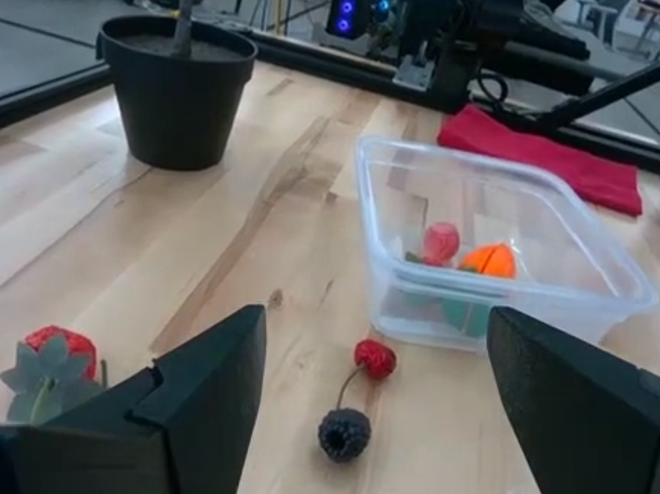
1. According to the camera on the gripper, do we move up or down to point at the red strawberry near [376, 357]?
Down
2. where's the potted plant near [180, 61] from the tool tip, lateral vertical and depth
Left by 12.0 cm / up by 5.7 cm / forward by 27.1 cm
3. how much do we shift the wrist sideways to center the fingers on the dark berry near [345, 426]
Left by 0.5 cm
4. Compute the distance along the gripper's forward axis from the finger tips to the dark berry near [345, 426].
About 8.6 cm
5. Homework: given the wrist camera view, must the robot's hand move up or down to point directly at the dark berry near [345, 426]?
Down
